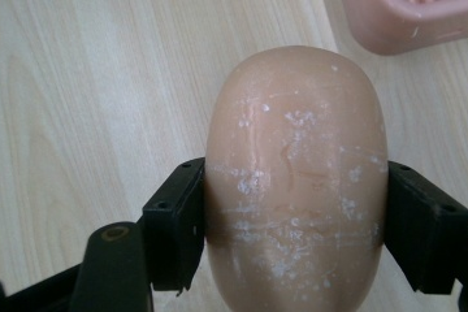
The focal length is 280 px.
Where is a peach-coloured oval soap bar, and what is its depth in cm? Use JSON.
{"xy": [295, 176], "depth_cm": 6.9}
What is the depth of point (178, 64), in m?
0.152
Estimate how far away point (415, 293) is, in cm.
14.8
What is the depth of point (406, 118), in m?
0.151
